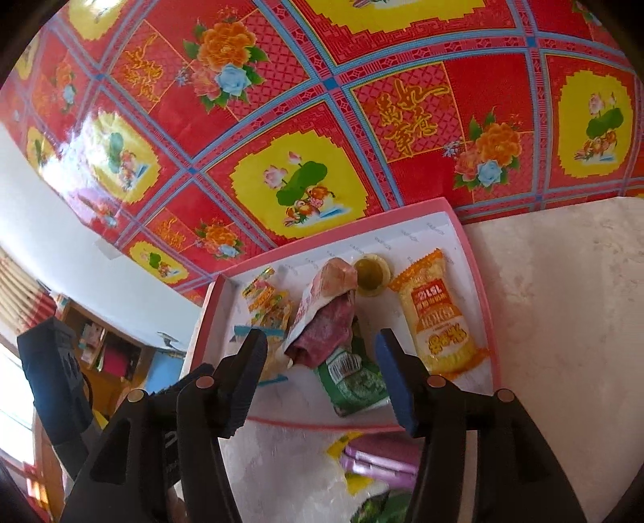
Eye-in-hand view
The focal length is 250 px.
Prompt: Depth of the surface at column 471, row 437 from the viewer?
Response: 0.109 meters.

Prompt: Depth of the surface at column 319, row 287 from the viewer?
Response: 0.164 meters.

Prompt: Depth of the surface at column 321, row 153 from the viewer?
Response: 0.174 meters.

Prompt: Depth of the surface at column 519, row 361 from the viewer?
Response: 0.119 meters.

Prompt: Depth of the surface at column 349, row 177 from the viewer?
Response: 0.190 meters.

